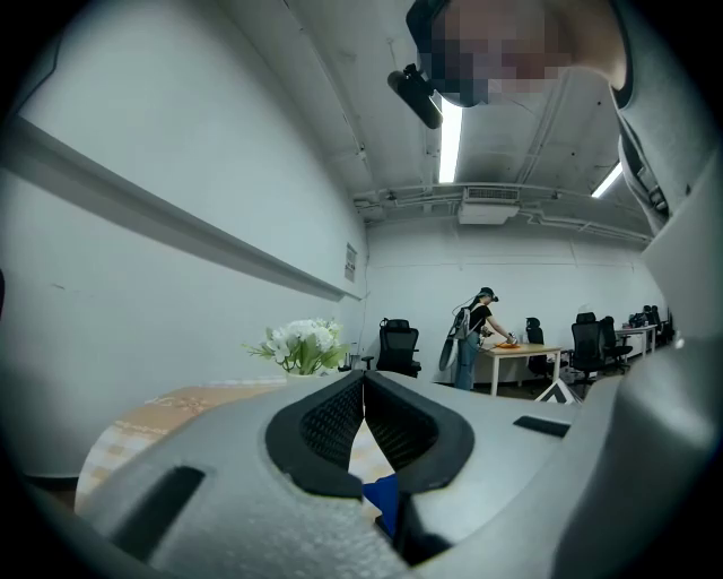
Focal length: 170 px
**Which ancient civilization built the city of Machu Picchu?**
Machu Picchu was built by the Inca civilization.

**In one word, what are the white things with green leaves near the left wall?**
Flowers

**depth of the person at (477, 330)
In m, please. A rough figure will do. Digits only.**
1.8

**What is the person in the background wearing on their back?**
The person in the background has a backpack on their back.

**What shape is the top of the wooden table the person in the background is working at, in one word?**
Rectangular

